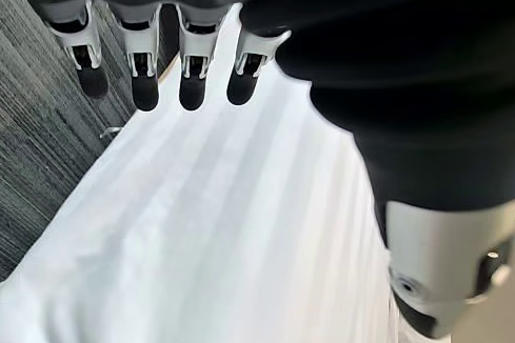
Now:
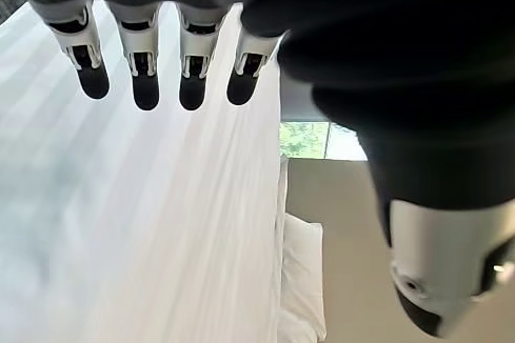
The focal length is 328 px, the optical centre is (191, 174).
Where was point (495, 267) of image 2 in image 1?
on the gripper
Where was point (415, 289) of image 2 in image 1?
on the gripper
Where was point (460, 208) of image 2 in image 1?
on the gripper
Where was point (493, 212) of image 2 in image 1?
on the gripper
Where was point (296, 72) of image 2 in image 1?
on the gripper
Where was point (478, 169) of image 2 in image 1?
on the gripper
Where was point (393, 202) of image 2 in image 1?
on the gripper
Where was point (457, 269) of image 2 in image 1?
on the gripper
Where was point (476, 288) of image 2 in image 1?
on the gripper
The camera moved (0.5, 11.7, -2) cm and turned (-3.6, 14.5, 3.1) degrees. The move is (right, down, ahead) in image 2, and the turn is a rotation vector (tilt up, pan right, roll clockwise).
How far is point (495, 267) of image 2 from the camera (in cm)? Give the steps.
In image 1: it moves with the camera, so can't triangulate
Depth: about 8.0 cm
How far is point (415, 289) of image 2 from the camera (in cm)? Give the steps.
In image 1: it moves with the camera, so can't triangulate
Depth: about 9.4 cm
